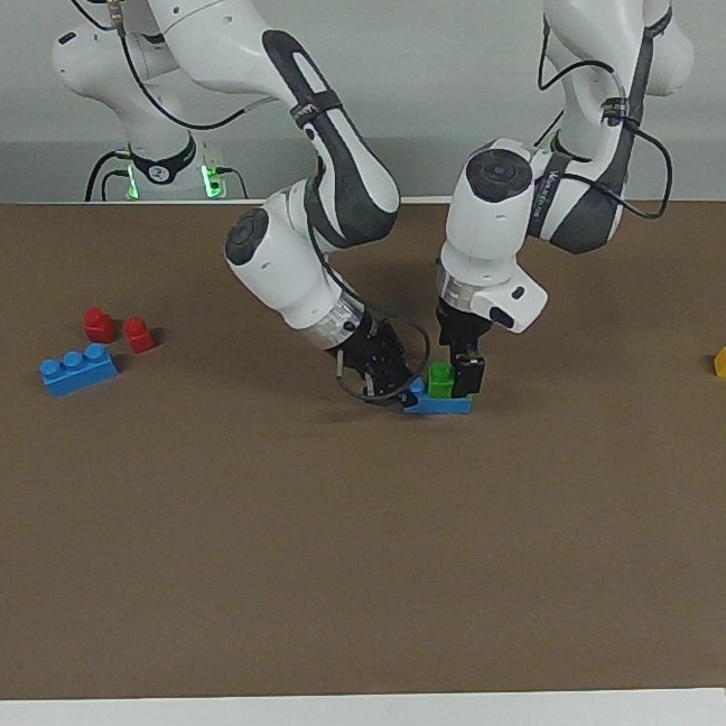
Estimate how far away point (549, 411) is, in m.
1.001
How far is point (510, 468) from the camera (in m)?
0.947
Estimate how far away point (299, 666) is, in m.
0.799
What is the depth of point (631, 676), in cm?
79.3
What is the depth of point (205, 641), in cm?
81.4
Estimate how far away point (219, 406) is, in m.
0.996
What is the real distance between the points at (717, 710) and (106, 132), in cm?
182.2
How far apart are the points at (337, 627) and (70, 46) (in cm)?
93.1
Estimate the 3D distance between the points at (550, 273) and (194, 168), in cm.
70.0
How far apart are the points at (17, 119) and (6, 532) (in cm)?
131.9
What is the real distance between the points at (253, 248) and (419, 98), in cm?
121.9
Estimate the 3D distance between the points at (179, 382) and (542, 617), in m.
0.594
